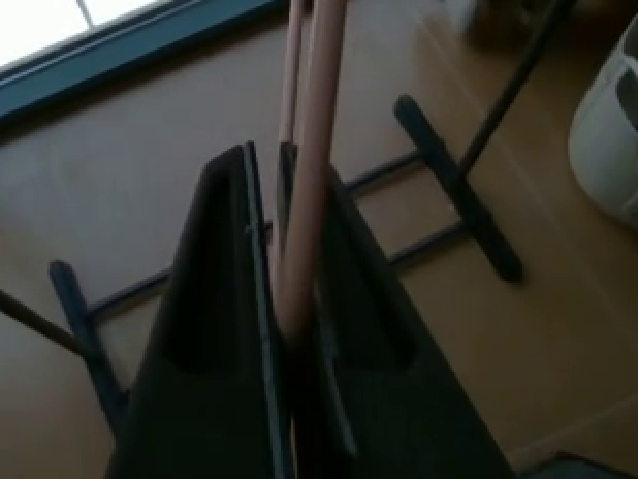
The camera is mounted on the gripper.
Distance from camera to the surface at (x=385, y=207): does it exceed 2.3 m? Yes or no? no
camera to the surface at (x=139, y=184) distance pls 1.30 m
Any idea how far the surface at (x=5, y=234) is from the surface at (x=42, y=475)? 0.45 m
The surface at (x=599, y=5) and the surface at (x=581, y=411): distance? 0.84 m
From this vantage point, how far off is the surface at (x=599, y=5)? 1.49 m
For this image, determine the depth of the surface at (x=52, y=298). 1.22 m
